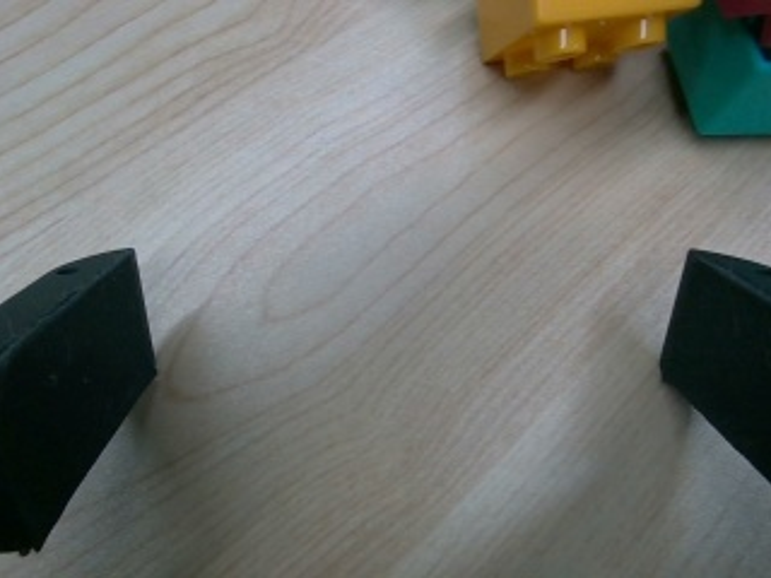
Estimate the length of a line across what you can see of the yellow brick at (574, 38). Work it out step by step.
True size ≈ 3.7 cm
Opposite edges: (478, 38), (663, 38)
Size in pixels = 663 - 478 = 185 px
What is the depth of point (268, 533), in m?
0.084
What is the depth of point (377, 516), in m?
0.086
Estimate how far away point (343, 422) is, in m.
0.091
